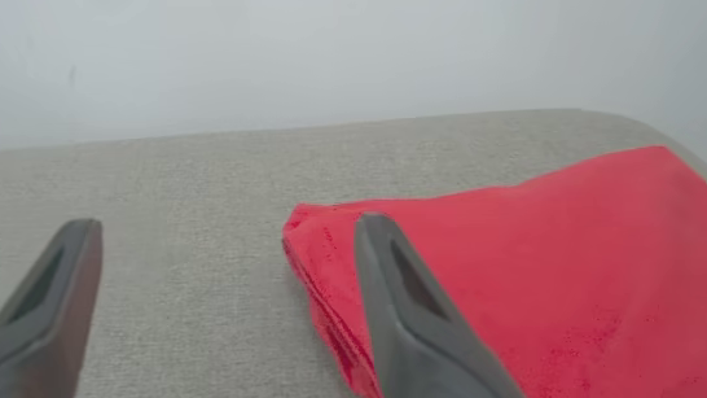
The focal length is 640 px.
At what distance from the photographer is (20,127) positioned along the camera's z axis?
1.946ft

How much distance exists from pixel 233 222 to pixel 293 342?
10.2 centimetres

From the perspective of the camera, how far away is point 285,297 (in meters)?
0.311

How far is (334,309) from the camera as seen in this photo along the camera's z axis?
0.243m

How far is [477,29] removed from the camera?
62.9 centimetres

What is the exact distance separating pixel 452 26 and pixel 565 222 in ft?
1.227

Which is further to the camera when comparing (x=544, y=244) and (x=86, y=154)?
(x=86, y=154)

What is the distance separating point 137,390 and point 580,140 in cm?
37.2

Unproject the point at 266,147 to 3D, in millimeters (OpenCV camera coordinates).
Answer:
(-65, -37, 454)

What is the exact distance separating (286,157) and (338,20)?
212 mm

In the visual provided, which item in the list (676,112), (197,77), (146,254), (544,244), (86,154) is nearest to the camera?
(544,244)

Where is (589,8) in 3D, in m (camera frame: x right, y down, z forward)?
(0.216, -0.178, 0.638)

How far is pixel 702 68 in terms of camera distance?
694 mm

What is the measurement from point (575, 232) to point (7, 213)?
0.317m

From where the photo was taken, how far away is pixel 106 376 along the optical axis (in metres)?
0.261

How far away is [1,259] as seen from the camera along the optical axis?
0.320m

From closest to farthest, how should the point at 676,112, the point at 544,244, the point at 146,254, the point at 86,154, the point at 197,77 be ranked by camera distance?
the point at 544,244 < the point at 146,254 < the point at 86,154 < the point at 197,77 < the point at 676,112

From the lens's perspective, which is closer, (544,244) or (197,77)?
(544,244)

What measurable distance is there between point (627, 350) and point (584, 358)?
16 mm

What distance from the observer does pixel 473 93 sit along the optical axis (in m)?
0.663

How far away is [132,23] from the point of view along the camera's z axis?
0.563m

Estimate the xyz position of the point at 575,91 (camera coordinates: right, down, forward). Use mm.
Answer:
(219, -108, 683)

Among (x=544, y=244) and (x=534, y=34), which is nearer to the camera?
(x=544, y=244)
